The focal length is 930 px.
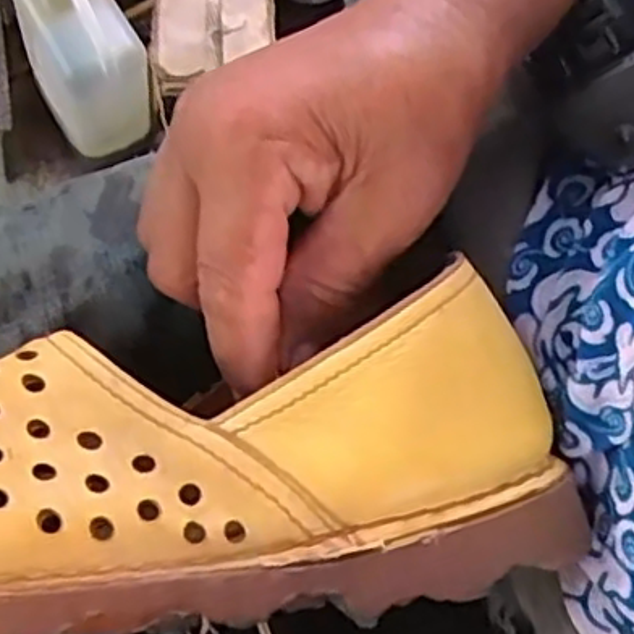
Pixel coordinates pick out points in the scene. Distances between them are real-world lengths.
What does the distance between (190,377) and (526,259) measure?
10.6 cm

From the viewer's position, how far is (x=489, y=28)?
10.00 inches

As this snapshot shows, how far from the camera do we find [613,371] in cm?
24.8

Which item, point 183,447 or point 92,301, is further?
point 92,301

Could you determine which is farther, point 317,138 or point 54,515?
point 317,138

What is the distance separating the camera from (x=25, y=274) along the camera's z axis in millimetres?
270

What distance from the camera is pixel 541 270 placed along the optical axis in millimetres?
283

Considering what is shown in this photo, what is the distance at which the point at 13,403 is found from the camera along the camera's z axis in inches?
9.02

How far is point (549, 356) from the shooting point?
27.3 cm

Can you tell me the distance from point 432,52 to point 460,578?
132mm

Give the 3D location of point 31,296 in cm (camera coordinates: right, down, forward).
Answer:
(-8.5, -0.6, 26.7)

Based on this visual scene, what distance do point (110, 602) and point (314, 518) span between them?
0.051m

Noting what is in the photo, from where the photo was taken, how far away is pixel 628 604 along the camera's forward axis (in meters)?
0.242

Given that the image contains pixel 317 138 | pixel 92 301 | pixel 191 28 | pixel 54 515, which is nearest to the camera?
pixel 54 515

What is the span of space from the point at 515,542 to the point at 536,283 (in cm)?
8.1

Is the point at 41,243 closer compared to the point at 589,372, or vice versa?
the point at 589,372

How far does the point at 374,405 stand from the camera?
230 millimetres

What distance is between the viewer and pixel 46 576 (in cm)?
20.7

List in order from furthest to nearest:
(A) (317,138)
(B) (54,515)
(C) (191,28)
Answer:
(C) (191,28) > (A) (317,138) > (B) (54,515)

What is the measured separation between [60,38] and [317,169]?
463 mm

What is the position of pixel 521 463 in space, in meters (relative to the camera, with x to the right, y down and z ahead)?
(0.050, 0.036, 0.242)

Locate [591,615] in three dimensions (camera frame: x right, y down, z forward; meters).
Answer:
(0.069, 0.075, 0.251)
